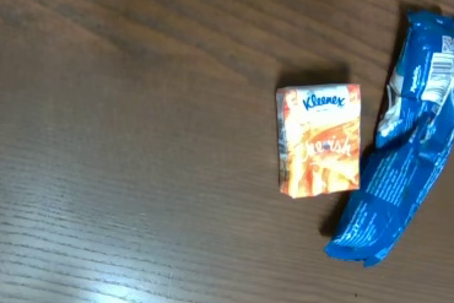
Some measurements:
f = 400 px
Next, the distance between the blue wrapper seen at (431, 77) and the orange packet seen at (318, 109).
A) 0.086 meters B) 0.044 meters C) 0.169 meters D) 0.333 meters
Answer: A
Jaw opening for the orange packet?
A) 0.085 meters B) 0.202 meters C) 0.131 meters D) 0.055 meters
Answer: D
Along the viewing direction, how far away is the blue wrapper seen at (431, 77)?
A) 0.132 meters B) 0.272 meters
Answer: B
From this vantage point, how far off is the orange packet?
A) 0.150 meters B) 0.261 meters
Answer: B
